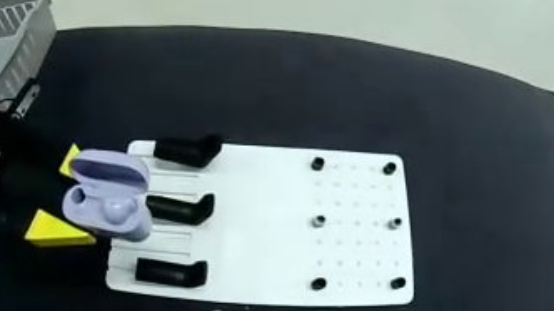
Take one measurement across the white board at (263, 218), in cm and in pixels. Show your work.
Physical size ≈ 15.5 cm
Edges: (259, 303), (267, 148)
Apparent size = √((267 − 259)² + (303 − 148)²) = 155 px
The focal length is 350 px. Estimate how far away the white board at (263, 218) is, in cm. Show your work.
Distance from the camera = focal length × physical size / apparent size = 350 × 15.5 / 155 = 35.0 cm
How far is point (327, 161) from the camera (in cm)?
35.7
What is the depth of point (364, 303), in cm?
30.5
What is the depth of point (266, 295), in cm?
31.0
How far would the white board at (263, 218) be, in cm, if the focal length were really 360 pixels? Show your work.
Distance from the camera = focal length × physical size / apparent size = 360 × 15.5 / 155 = 36.0 cm
